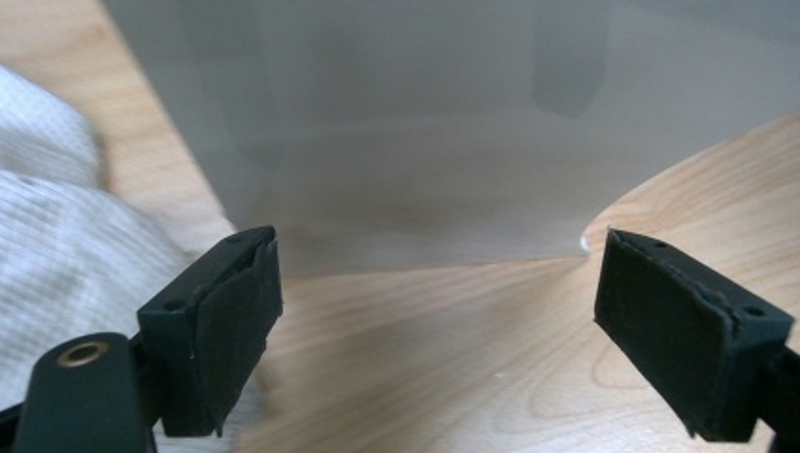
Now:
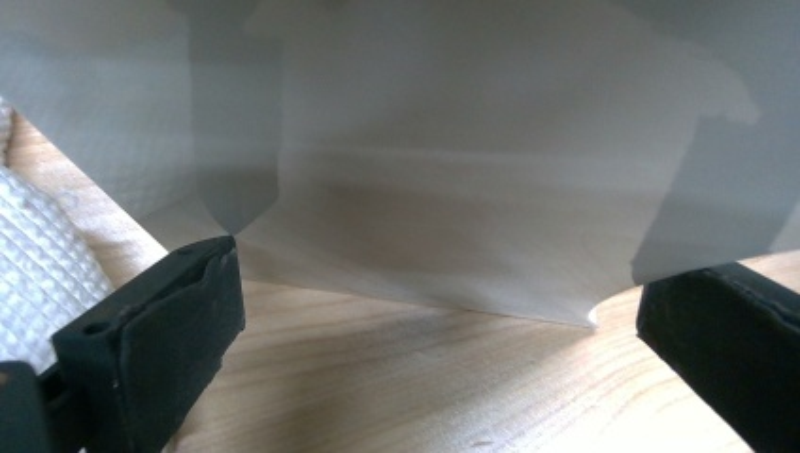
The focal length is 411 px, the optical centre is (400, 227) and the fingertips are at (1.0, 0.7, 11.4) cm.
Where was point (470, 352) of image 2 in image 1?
[485, 303]
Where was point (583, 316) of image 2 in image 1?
[576, 244]
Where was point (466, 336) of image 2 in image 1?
[480, 290]
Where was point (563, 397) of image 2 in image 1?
[563, 335]
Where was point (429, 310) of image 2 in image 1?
[445, 271]
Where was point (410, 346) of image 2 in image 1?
[435, 306]
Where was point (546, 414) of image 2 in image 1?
[551, 350]
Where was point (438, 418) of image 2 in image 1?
[465, 361]
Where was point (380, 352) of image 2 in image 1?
[412, 313]
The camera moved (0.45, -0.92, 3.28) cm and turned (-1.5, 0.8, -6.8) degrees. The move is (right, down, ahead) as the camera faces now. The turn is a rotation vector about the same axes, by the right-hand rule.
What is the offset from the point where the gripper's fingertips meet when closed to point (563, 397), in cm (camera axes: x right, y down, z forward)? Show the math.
Same point in image 1: (563, 335)
Lens distortion: small
With the camera's turn undone = (563, 335) rotated by (1.5, -0.8, 6.8) degrees = (542, 341)
Parallax in y = 341 - 397 = -56 px
Pixels from centre = 341 - 227 = 114 px
Depth = (focal length * move down - pixels from centre * move ahead) / parallax = (411 * (-0.92) - 114 * 3.28) / (-56) = (-378.12 - 373.92) / (-56) = -752.04 / (-56) = 13.4 cm
Right of the camera = (x - centre x) * depth / focal length = (563 - 400) * 13.4 / 411 = 5.3 cm
Down from the camera = (y - centre y) * depth / focal length = (397 - 227) * 13.4 / 411 = 5.5 cm
Offset = (right, down, depth) - fingertips = (5.3, 5.5, 13.4) - (1.0, 0.7, 11.4) = (4.3, 4.8, 2.0) cm
Between the fingers? no
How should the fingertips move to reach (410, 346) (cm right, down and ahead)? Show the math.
Same point in image 1: (435, 306)
Lens distortion: small
With the camera's turn undone = (435, 306) rotated by (1.5, -0.8, 6.8) degrees = (420, 298)
Parallax in y = 298 - 346 = -48 px
Pixels from centre = 298 - 227 = 71 px
Depth = (focal length * move down - pixels from centre * move ahead) / parallax = (411 * (-0.92) - 71 * 3.28) / (-48) = (-378.12 - 232.88) / (-48) = -611 / (-48) = 12.7 cm
Right of the camera = (x - centre x) * depth / focal length = (410 - 400) * 12.7 / 411 = 0.3 cm
Down from the camera = (y - centre y) * depth / focal length = (346 - 227) * 12.7 / 411 = 3.7 cm
Offset = (right, down, depth) - fingertips = (0.3, 3.7, 12.7) - (1.0, 0.7, 11.4) = (-0.7, 3.0, 1.3) cm
Between the fingers? no
